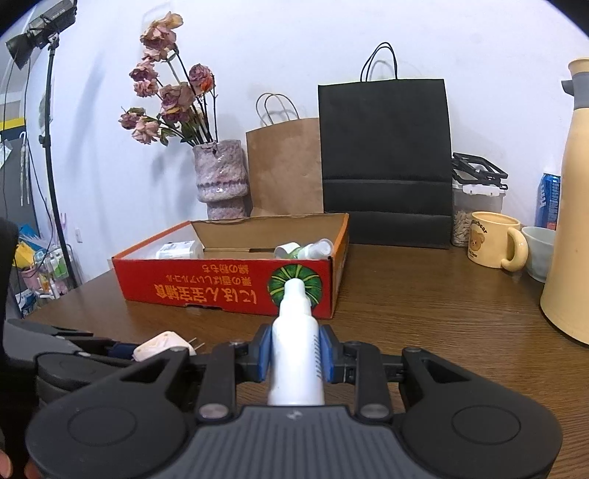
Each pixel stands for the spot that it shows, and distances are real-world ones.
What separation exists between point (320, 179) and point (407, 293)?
0.338m

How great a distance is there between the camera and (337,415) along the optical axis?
2.17 inches

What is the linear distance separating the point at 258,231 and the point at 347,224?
18.8 centimetres

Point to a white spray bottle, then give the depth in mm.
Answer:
(295, 332), 131 mm

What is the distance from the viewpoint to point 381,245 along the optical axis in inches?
20.16

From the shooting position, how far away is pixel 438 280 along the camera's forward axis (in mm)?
352

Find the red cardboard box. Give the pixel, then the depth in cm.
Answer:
(221, 287), 31.1 cm

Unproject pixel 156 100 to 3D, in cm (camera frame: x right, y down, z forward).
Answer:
(-48.7, -57.8, 73.6)

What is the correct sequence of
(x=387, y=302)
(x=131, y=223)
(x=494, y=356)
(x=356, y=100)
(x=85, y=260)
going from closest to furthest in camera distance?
(x=494, y=356) → (x=387, y=302) → (x=356, y=100) → (x=131, y=223) → (x=85, y=260)

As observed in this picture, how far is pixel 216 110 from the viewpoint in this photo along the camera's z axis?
2.197ft

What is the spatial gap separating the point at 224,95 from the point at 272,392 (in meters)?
0.782

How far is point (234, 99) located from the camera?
63.7 cm

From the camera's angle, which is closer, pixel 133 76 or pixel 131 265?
pixel 131 265

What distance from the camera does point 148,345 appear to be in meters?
0.189

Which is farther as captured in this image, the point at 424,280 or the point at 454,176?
the point at 454,176

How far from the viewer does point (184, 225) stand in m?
0.527

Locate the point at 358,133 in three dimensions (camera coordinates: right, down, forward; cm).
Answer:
(11.9, -25.1, 46.6)

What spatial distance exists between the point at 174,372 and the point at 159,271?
29.2 cm

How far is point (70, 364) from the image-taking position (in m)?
0.090
